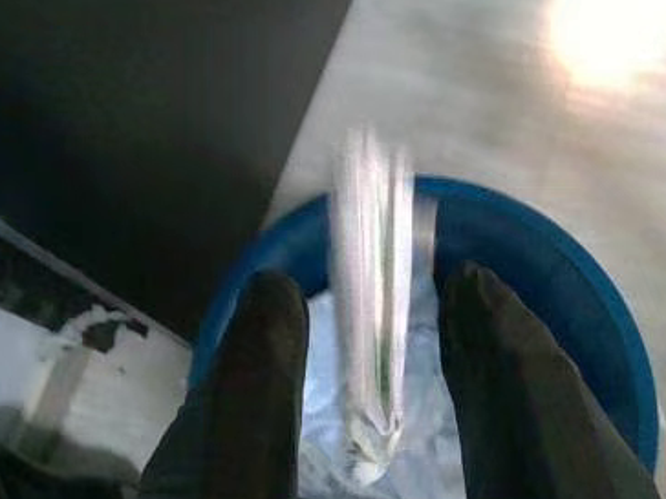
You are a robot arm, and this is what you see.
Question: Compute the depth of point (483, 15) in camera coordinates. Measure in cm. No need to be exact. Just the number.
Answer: 85

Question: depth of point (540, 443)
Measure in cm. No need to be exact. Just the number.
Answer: 7

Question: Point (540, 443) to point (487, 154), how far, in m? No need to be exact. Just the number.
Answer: 0.76

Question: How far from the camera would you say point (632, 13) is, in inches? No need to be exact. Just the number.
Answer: 33

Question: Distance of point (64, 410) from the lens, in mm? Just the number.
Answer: 724

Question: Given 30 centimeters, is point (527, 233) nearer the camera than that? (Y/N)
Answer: N.

